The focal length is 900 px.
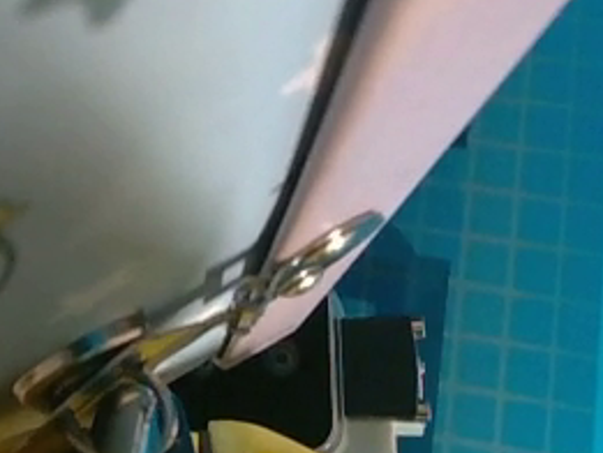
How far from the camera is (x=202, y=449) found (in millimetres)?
87

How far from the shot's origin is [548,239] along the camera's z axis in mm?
724

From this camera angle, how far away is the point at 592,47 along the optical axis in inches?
29.67

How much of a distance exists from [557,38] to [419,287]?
231 mm

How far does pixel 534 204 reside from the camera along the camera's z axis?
728 mm

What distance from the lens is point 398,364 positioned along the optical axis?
213 mm

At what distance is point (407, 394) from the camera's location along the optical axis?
0.211 m

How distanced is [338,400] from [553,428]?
1.745ft

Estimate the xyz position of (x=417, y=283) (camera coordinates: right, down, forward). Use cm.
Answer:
(8.3, 4.1, 70.8)

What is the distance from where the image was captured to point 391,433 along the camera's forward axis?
212mm

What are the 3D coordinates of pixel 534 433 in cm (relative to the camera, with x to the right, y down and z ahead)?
(16.2, 14.6, 69.8)

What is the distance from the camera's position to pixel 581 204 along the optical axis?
2.399 feet

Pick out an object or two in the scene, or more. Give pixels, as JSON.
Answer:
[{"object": "thin wire ring", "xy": [326, 257]}]
